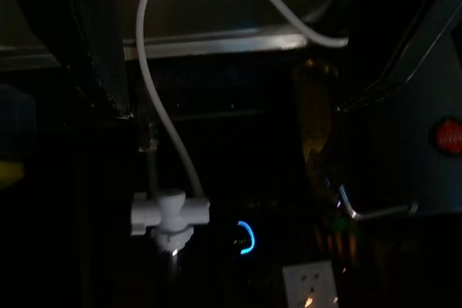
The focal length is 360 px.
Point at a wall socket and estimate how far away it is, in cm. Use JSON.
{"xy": [310, 289], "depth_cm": 58.9}
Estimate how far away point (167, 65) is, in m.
0.55
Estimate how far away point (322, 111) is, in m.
0.58
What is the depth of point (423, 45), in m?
0.07
